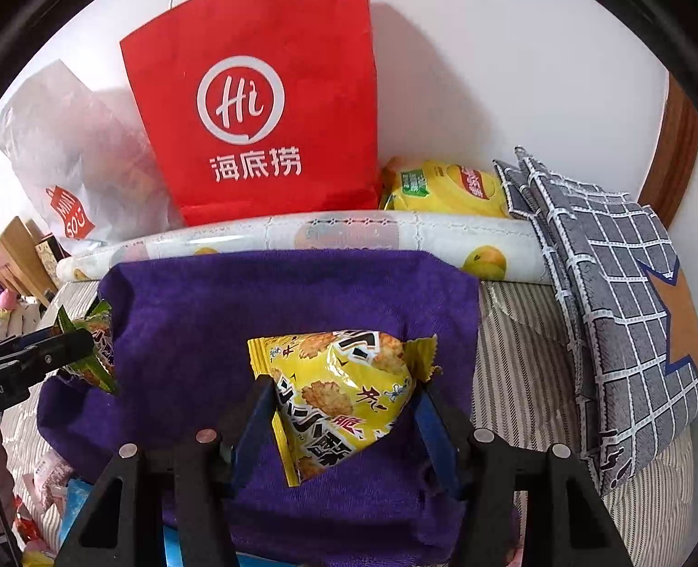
Query: Figure out whether the yellow snack packet near 344,398 or the stiff red paper bag near 257,105 is nearer the camera. Use a full sentence.
Result: Comparing the stiff red paper bag near 257,105 and the yellow snack packet near 344,398, the smaller distance from the camera belongs to the yellow snack packet.
Query: Estimate the extra distance from the camera to the point at 273,167 compared with the point at 296,400. Answer in cm. Use a full sentence.
Result: Relative to the point at 296,400, the point at 273,167 is further back by 14.1 cm.
Query: Using depth, how far is the yellow snack packet near 344,398 from the stiff red paper bag near 257,105? Answer in cm. Use a full sentence.
Result: distance from the yellow snack packet near 344,398 to the stiff red paper bag near 257,105 is roughly 22.5 cm
Query: Which is nearer to the camera, would you say: the point at 240,163 or the point at 530,459? Use a full sentence.
Result: The nearer to the camera, of the point at 240,163 and the point at 530,459, is the point at 530,459.
